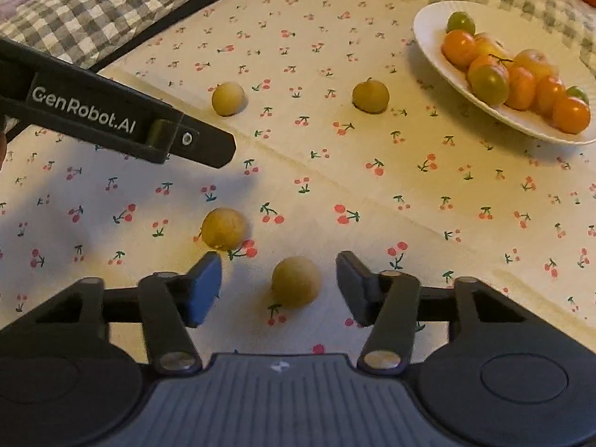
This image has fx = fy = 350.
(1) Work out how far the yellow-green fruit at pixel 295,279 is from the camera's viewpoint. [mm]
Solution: 174mm
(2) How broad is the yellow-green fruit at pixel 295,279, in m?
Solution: 0.027m
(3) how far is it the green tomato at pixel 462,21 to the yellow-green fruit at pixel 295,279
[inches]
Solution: 11.0in
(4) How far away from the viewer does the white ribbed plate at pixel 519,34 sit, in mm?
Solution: 294mm
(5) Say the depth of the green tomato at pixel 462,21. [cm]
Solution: 27.4cm
